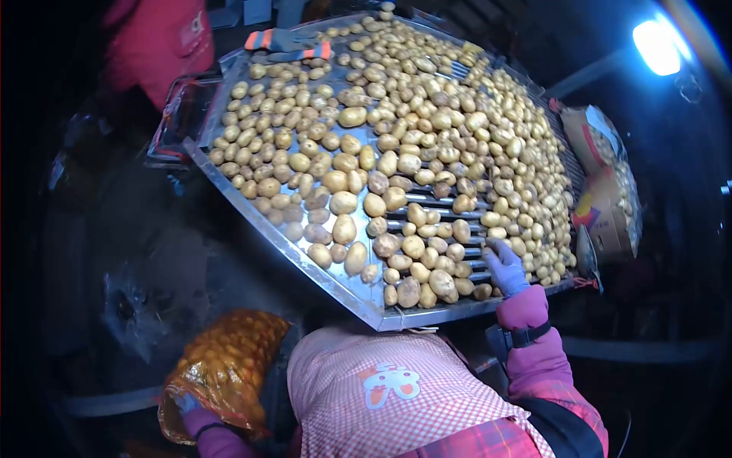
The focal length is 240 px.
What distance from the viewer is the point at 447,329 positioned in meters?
1.261

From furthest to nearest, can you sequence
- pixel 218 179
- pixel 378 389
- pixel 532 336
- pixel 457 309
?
pixel 457 309, pixel 218 179, pixel 532 336, pixel 378 389

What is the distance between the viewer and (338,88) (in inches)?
19.19

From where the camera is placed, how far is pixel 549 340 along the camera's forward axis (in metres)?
0.293

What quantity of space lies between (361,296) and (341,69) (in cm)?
59.5

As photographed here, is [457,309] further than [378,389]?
Yes

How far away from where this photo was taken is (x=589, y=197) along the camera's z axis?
67.2cm

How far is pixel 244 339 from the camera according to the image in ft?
2.070

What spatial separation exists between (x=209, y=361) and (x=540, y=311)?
0.759 meters

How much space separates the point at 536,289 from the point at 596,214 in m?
0.695

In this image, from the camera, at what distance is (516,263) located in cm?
37.8

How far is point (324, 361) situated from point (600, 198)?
1.091 meters

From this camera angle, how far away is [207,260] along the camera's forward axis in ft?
2.969

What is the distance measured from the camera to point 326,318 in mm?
1100

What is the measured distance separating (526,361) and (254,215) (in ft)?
1.717

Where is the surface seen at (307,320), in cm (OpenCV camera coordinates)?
(-37.0, 39.6, 108.7)

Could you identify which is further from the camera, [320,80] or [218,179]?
[320,80]

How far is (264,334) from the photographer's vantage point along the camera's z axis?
2.490 ft

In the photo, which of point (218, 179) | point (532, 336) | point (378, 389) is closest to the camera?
point (378, 389)

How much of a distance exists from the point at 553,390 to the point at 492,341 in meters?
0.170

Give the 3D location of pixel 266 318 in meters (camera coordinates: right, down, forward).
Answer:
(-0.490, 0.326, 0.873)

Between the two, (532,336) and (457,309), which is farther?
(457,309)

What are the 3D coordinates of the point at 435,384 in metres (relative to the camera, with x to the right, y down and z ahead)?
(0.062, 0.163, 0.227)
